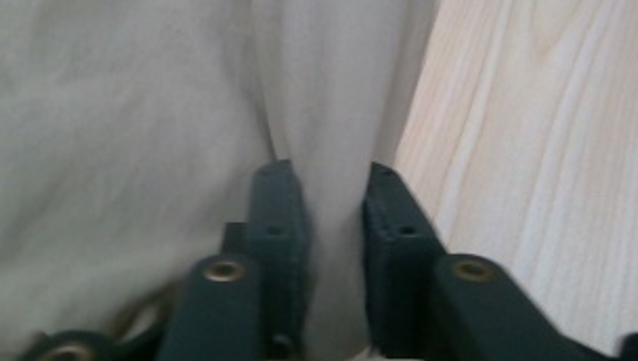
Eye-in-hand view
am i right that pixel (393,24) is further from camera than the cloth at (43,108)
Yes.
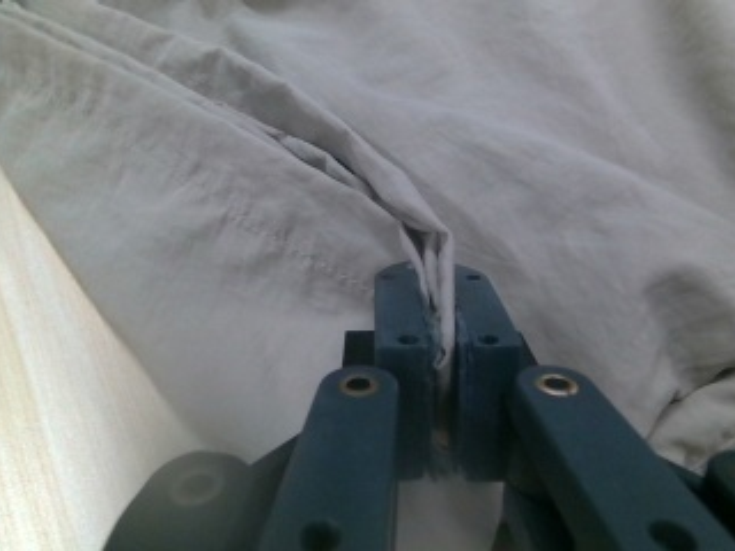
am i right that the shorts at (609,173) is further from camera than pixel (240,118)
No.
